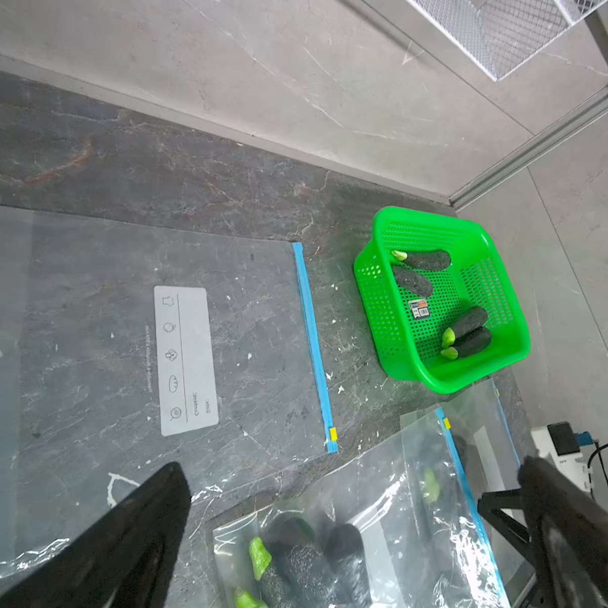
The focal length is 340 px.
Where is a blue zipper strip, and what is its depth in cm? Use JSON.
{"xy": [297, 245], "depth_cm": 49.2}
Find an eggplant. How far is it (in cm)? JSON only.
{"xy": [344, 543], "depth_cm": 38.5}
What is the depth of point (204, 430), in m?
0.338
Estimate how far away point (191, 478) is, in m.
0.317
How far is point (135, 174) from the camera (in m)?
0.386
